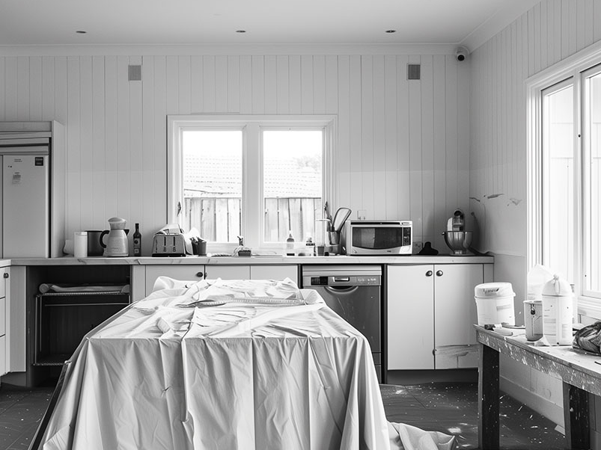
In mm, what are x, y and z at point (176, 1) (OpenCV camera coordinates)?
(-864, -1553, 4442)

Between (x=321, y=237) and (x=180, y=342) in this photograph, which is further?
(x=321, y=237)

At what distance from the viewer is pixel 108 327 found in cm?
218

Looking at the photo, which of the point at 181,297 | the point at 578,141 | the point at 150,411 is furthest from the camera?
the point at 578,141

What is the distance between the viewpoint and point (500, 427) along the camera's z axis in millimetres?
3982

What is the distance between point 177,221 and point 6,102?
5.94 ft

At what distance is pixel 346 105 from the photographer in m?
5.69

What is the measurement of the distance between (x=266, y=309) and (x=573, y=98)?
257 cm

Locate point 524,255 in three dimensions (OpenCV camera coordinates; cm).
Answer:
(155, 21, 463)

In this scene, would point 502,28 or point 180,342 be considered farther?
point 502,28

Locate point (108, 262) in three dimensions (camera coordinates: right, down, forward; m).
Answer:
(-1.50, 0.29, 4.95)

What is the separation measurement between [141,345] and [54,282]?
353 centimetres

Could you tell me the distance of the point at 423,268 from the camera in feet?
16.9

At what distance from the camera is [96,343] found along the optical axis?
1961 mm

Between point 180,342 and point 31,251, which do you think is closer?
point 180,342

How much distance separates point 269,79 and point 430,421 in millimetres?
3122

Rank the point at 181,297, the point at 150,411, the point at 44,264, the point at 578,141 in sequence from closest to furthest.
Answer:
1. the point at 150,411
2. the point at 181,297
3. the point at 578,141
4. the point at 44,264

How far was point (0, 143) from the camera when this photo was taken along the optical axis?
5.01m

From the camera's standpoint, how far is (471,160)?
5741mm

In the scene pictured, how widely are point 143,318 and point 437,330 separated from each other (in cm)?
330

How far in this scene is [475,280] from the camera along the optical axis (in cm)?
518

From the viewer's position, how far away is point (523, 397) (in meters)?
4.57

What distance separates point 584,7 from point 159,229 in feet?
11.6
